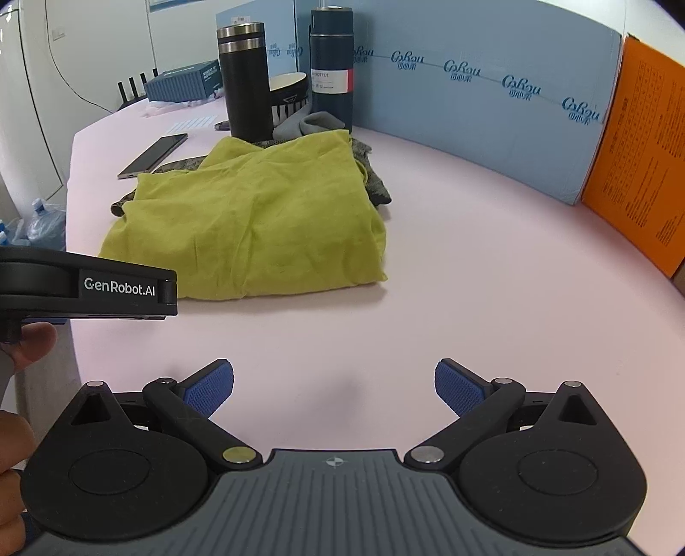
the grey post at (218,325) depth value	No grey post in view
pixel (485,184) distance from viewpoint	38.5 cm
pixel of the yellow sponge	Not in frame
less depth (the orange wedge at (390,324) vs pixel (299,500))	Orange wedge not found
